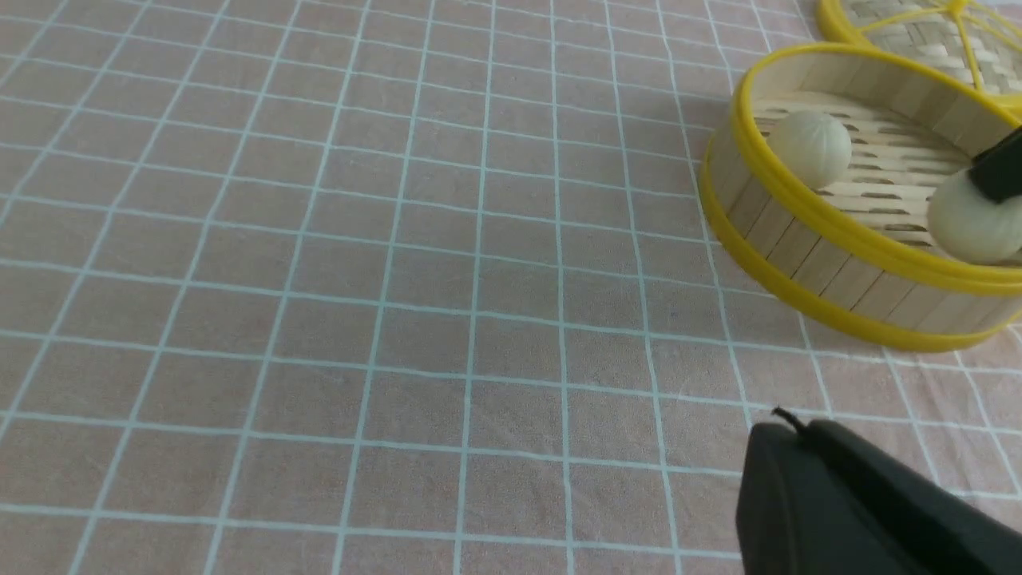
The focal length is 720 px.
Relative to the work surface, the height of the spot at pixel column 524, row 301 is 0.0 cm.
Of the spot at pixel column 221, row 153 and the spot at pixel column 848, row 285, the spot at pixel column 848, row 285 is higher.
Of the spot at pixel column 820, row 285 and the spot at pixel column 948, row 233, the spot at pixel column 820, row 285 is lower.
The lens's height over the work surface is 30.0 cm.
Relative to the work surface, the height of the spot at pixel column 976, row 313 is 3.5 cm.
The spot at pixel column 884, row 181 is 2.6 cm above the work surface.
